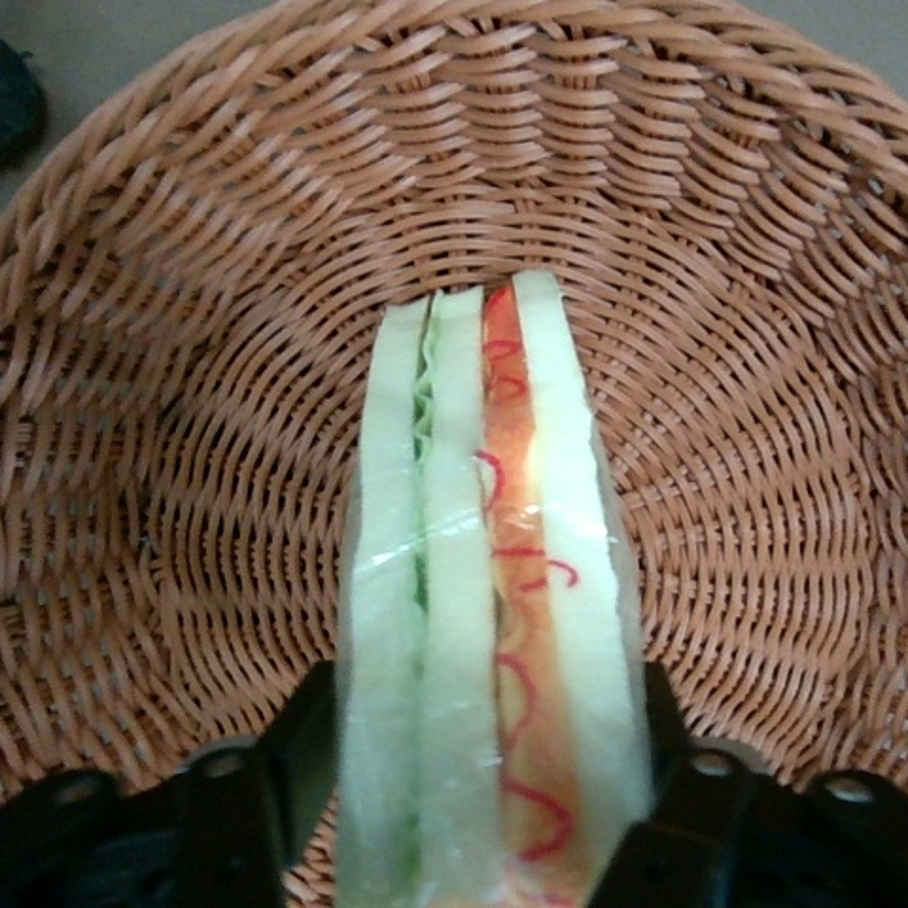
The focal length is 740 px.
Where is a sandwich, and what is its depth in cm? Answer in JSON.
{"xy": [487, 625], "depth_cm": 13.2}
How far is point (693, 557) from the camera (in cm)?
21.1
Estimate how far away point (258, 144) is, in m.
0.18
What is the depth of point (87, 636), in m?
0.20
